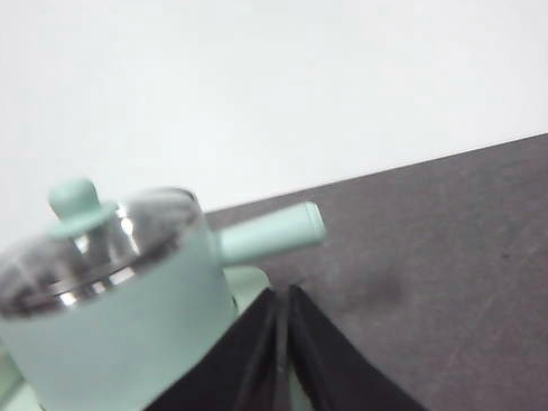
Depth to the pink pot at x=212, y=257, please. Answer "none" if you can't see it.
none
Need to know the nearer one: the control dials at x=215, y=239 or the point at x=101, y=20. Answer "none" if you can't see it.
none
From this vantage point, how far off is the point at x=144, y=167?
81.3 cm.
